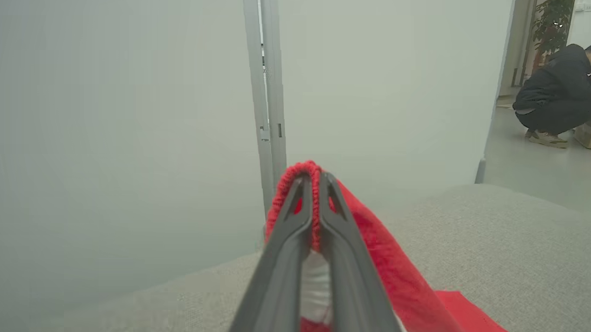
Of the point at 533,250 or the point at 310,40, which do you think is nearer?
the point at 533,250

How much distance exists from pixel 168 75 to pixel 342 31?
17.22 inches

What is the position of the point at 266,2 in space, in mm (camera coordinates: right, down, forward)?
(-61, -361, 581)

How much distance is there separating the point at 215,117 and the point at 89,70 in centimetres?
23.7

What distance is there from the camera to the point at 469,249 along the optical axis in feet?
1.237

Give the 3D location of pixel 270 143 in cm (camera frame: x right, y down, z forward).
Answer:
(-6.1, -5.7, 67.6)

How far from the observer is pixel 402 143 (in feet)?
2.907

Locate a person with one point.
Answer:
[560,88]

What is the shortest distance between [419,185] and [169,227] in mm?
844

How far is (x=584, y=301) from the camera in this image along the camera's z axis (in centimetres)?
27.8

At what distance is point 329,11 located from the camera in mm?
650

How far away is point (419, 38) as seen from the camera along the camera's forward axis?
2.639 ft

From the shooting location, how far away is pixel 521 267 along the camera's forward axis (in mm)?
338

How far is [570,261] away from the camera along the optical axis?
345mm

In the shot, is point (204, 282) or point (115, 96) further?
point (115, 96)

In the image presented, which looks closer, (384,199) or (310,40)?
(310,40)

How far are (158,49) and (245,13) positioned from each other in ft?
0.637

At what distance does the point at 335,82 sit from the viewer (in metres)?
0.712
